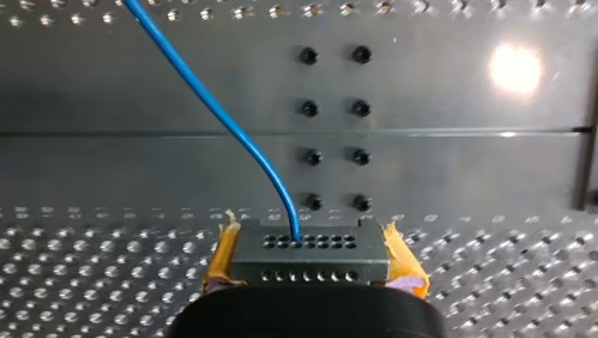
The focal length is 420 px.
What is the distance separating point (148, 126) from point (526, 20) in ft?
0.743

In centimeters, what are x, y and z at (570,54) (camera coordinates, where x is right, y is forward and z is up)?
(14.6, 23.0, 6.9)

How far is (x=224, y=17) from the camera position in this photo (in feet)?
0.801

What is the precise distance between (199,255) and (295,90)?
131mm

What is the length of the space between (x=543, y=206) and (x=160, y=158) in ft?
0.787

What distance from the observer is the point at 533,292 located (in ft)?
0.902

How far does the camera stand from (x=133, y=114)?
0.268 m

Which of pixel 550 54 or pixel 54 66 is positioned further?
pixel 54 66

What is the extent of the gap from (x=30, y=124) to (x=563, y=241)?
0.346 meters

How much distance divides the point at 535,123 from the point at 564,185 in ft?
0.140

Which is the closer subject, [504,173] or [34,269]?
[504,173]

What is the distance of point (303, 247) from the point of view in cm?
11.4

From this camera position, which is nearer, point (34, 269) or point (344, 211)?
point (344, 211)

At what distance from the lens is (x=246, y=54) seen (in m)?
0.249

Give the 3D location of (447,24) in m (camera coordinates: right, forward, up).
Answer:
(0.080, 0.233, 0.085)

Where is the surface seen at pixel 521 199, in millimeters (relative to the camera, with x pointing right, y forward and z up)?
(133, 258, -11)

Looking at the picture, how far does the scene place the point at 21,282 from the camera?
12.45 inches

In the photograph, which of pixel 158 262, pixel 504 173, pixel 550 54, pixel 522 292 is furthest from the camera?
pixel 158 262

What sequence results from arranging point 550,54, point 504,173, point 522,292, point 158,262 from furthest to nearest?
point 158,262 > point 522,292 > point 504,173 > point 550,54

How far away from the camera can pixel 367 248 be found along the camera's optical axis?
11.3cm

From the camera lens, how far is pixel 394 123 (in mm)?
252

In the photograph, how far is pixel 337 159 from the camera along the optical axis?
0.262 meters

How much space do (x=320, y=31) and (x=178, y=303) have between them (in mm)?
211
